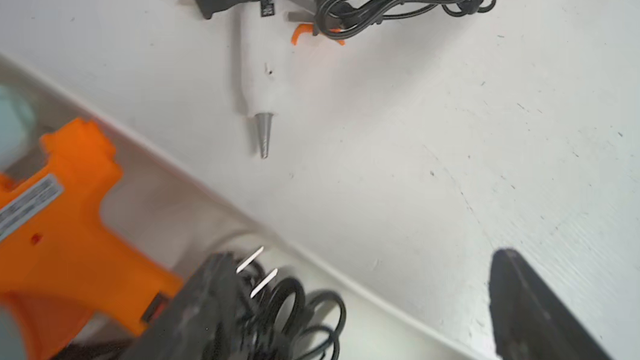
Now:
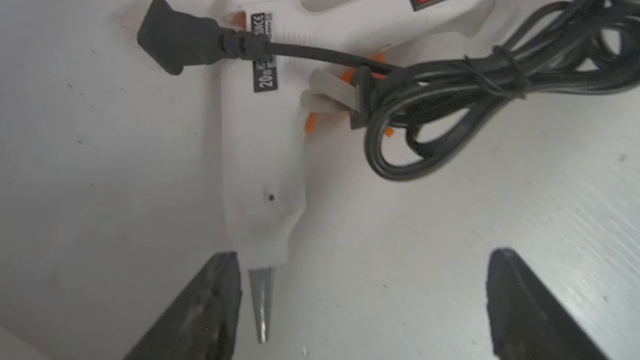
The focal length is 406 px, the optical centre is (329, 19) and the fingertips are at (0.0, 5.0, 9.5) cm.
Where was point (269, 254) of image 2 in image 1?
[269, 104]
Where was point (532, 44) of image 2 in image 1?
out of view
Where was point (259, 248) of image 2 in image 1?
[262, 101]
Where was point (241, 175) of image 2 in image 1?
[252, 61]
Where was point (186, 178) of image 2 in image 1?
[214, 78]
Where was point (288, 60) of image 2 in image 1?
[283, 0]
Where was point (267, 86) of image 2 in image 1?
[268, 13]
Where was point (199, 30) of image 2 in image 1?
out of view
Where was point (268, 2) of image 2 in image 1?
out of view
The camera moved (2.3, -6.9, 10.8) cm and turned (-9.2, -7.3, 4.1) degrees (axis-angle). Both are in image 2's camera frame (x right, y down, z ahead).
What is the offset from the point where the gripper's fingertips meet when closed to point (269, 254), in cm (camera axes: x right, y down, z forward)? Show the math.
Match in image 1: (269, 104)
Lens distortion: small
With the camera's turn undone = (269, 104) rotated by (9.2, 7.3, -4.1) degrees = (326, 39)
Shift in y = 39 - 254 = -215 px
Pixels from centre = 39 - 19 = 20 px
Depth = (focal length × move down - pixels from centre × move ahead) / shift = (406 × (-6.9) - 20 × 10.8) / (-215) = (-2801.4 - 216) / (-215) = -3017.4 / (-215) = 14.0 cm
Right of the camera ≈ -2.1 cm
Down from the camera ≈ 7.6 cm
Offset = (right, down, depth) - fingertips = (-2.1, 7.6, 14.0) - (0.0, 5.0, 9.5) = (-2.1, 2.6, 4.5) cm
Would the fingertips close on that exact spot? no
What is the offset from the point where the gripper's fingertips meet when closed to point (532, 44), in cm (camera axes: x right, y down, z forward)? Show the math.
Match in image 1: out of view, so can't triangulate
Depth ≈ 14.0 cm
Right of the camera = (x - centre x) × depth / focal length = (532 - 329) × 14.0 / 406 = 7.0 cm
Down from the camera = (y - centre y) × depth / focal length = (44 - 19) × 14.0 / 406 = 0.9 cm
Offset = (right, down, depth) - fingertips = (7.0, 0.9, 14.0) - (0.0, 5.0, 9.5) = (7.0, -4.1, 4.5) cm
Would the fingertips close on that exact spot? no
